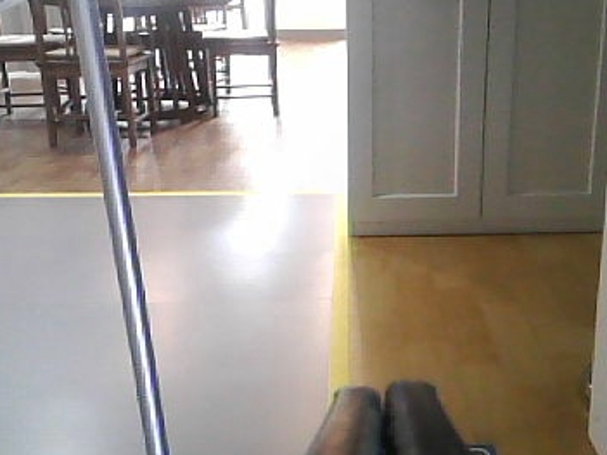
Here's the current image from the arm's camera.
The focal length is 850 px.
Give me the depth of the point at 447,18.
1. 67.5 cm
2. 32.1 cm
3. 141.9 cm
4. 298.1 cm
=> 4
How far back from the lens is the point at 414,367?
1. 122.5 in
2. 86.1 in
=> 2
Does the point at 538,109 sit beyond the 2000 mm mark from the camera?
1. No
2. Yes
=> 2
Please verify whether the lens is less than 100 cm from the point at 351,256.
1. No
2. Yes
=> 1
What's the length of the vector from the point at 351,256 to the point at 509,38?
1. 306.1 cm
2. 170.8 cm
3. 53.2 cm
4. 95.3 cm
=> 4
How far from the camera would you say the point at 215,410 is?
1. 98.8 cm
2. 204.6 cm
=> 2
